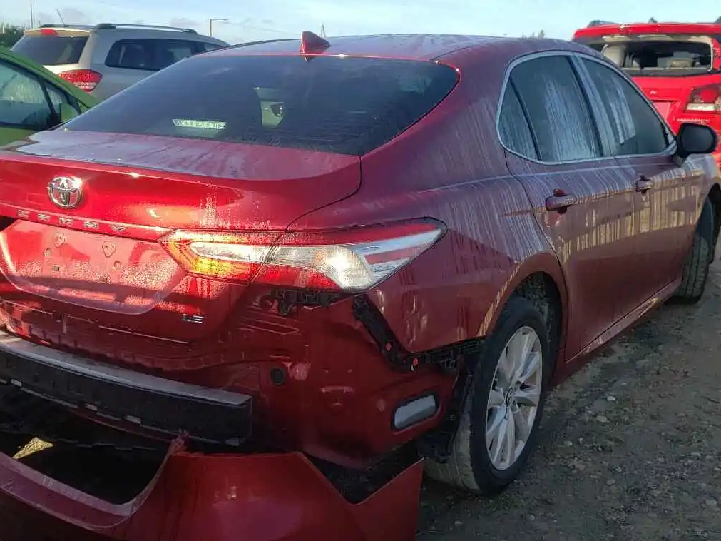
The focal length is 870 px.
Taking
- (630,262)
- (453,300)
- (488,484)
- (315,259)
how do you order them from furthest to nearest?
(630,262)
(488,484)
(453,300)
(315,259)

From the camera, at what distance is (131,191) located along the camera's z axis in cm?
230

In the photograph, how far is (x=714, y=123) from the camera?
7.99 m

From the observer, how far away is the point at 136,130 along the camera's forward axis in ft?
9.55

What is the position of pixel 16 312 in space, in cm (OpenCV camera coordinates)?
(-106, 13, 261)

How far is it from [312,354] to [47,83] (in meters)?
4.34

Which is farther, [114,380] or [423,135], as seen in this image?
[423,135]

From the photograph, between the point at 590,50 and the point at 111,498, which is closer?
the point at 111,498

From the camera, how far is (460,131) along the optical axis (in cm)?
288

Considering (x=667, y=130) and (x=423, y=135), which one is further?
(x=667, y=130)

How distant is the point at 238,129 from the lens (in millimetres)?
2786

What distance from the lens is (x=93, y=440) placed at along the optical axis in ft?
8.34

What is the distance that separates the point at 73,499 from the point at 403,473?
2.88 ft

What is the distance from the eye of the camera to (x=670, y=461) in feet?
12.2

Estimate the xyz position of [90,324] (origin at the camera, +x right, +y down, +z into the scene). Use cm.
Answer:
(-76, 15, 240)

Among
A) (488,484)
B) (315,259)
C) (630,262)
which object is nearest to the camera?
(315,259)

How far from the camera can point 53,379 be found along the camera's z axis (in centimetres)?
241

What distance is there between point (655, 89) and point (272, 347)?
268 inches

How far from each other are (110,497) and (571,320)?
78.8 inches

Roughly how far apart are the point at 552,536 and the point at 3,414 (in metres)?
1.92

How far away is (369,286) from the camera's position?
2.24 metres

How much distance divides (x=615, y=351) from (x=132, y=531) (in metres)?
3.71

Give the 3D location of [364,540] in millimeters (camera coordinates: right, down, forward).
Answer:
(9, 686, 2188)
